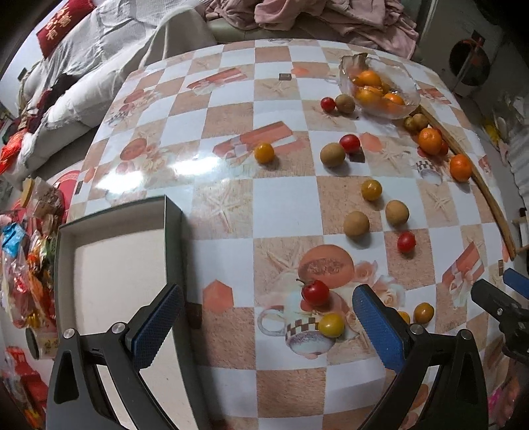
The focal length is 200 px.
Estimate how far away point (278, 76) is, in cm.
26.1
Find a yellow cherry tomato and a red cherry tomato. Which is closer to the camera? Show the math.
Yellow cherry tomato: pixel (263, 152), depth ≈ 20.1 cm
Red cherry tomato: pixel (406, 242), depth ≈ 16.4 cm
Comparison: 16.4 < 20.1
Closer: red cherry tomato
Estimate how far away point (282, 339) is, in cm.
16.2
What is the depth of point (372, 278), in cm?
17.1
